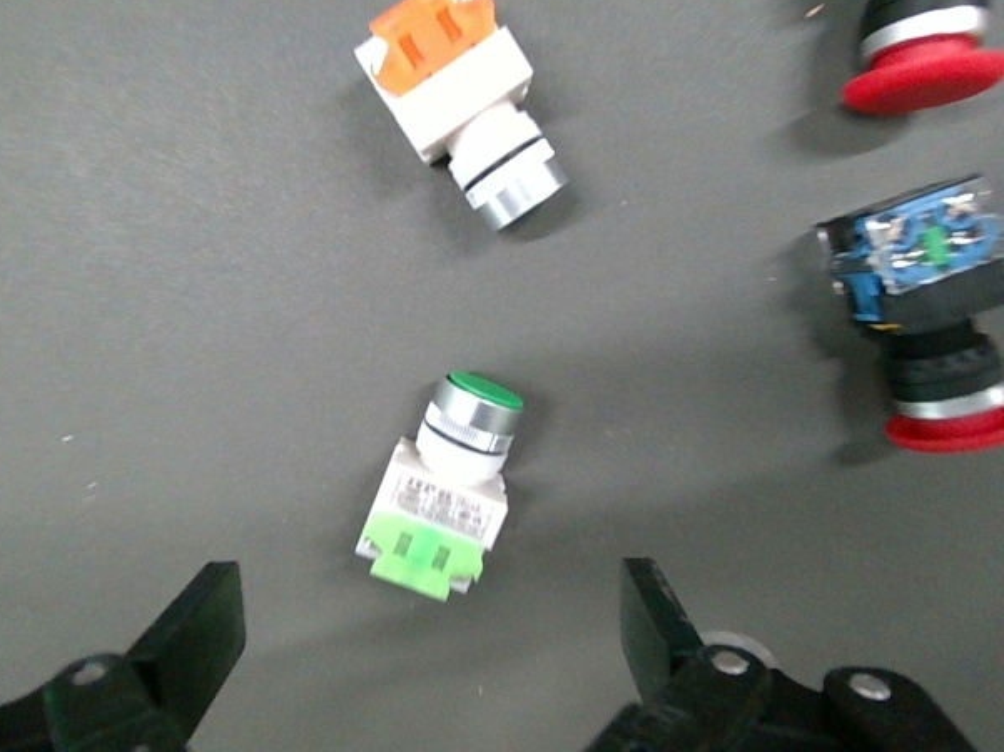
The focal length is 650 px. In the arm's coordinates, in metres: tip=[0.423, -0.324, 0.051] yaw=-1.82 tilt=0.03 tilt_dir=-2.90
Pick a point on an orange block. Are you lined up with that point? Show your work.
Orange block: pixel (430, 29)
Spot straight below the gripper: (437, 562)
Error right in the picture: about 0.003 m
Error up in the picture: about 0.146 m
Picture right, in the arm's axes = (cos(yaw), sin(yaw)) = (cos(-1.82), sin(-1.82)) = (-0.247, -0.969)
Picture up, in the arm's axes = (-sin(yaw), cos(yaw)) = (0.969, -0.247)
Move = error right * picture right + error up * picture up = 0.003 * (-0.247, -0.969) + 0.146 * (0.969, -0.247) = (0.141, -0.039) m
Goal = tip + move = (0.423, -0.324) + (0.141, -0.039) = (0.564, -0.363) m
Distance to move = sqrt(0.141^2 + (-0.039)^2) = 0.146 m
Lined up (within 0.02 m)? 0.146 >= 0.02, so no
